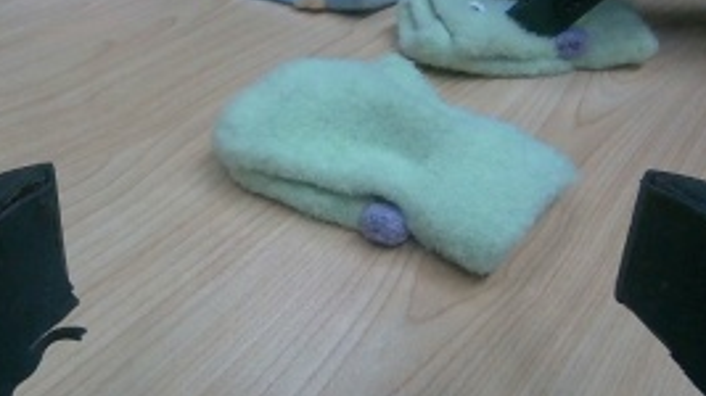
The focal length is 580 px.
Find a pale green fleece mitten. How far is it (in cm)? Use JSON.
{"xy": [339, 135], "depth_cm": 19.4}
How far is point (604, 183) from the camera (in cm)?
20.6
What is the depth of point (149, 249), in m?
0.184
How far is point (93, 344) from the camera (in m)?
0.155
